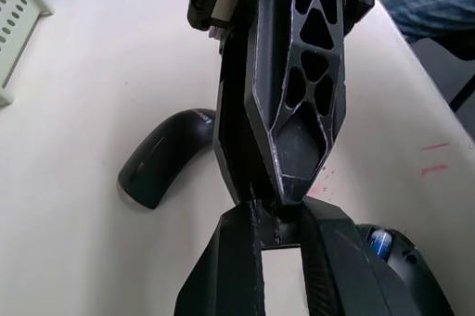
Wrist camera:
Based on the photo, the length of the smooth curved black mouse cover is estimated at 96 mm.
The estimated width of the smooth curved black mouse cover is 41 mm.
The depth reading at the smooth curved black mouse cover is 292 mm.
